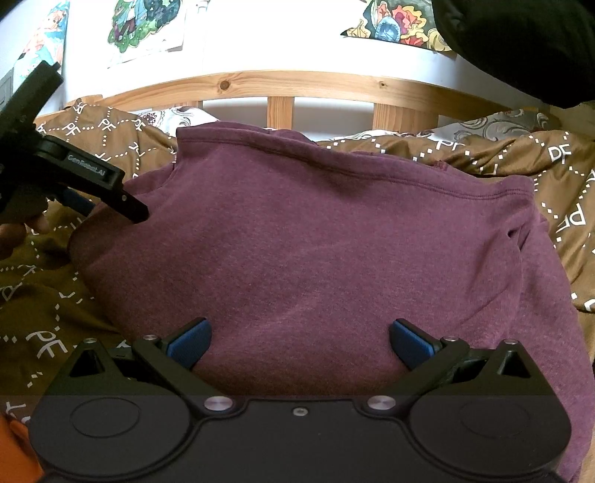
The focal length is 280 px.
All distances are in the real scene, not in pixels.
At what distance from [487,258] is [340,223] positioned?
115 millimetres

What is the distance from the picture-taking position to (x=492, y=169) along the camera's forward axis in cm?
22.6

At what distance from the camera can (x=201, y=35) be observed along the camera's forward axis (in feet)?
1.444

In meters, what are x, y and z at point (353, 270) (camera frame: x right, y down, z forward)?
(0.031, 0.009, 0.165)

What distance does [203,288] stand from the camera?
0.157 meters

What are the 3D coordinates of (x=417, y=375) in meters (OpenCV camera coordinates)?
(0.032, 0.033, 0.067)

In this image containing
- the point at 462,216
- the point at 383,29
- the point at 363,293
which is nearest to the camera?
the point at 363,293

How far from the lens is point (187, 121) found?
437 millimetres

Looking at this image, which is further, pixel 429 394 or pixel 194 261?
pixel 194 261

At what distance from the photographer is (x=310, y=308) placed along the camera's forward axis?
0.144 metres

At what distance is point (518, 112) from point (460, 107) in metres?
0.124

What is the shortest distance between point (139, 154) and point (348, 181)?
0.349 m

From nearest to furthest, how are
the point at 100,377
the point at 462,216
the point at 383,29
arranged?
the point at 100,377 → the point at 462,216 → the point at 383,29

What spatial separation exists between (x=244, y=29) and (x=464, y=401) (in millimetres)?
656

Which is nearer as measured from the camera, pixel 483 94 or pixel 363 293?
pixel 363 293

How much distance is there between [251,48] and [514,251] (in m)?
0.580

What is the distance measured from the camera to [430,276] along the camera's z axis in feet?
0.545

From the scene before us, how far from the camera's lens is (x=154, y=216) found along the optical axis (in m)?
0.213

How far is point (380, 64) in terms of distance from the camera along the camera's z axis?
0.429m

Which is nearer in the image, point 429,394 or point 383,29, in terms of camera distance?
point 429,394

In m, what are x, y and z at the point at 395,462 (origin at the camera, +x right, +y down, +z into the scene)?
(0.017, 0.037, 0.037)

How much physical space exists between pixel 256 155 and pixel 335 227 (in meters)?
0.128

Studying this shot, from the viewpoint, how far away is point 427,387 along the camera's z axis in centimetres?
6.1
